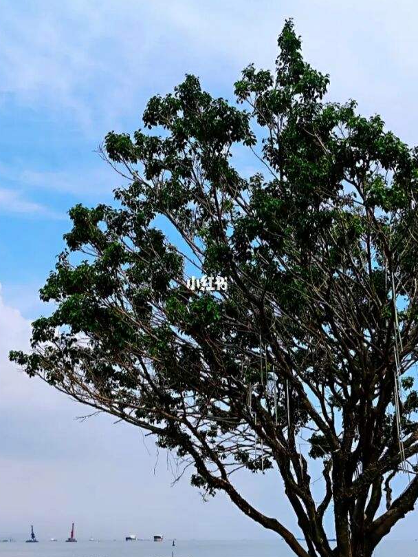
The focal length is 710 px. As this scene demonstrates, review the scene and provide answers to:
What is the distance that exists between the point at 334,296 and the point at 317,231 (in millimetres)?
1051

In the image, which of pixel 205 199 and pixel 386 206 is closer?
pixel 386 206

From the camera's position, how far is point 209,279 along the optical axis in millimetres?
11539

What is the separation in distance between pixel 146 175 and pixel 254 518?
20.1 ft

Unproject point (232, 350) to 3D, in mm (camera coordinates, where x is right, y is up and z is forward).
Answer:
(390, -1187, 11705)

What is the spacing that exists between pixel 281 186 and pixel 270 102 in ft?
4.45

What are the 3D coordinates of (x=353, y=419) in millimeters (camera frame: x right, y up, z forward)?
(2318, -2256, 11383)

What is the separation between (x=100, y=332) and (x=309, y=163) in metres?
4.17

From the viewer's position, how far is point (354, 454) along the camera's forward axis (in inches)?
444

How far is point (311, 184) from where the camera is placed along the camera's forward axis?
10318mm

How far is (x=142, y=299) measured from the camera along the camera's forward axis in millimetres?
11620

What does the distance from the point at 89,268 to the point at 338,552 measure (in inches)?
231

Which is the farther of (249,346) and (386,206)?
(249,346)

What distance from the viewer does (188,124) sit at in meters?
11.7

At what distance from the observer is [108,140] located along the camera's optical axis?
1218 centimetres

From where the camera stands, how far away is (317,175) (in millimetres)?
10179

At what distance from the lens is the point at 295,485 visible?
37.5ft

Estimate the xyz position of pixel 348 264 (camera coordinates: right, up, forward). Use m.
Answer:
(2.14, 0.22, 10.92)

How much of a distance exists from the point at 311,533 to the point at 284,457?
130 cm

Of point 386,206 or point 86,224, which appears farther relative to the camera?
point 86,224

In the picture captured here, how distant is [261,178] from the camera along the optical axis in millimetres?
12077
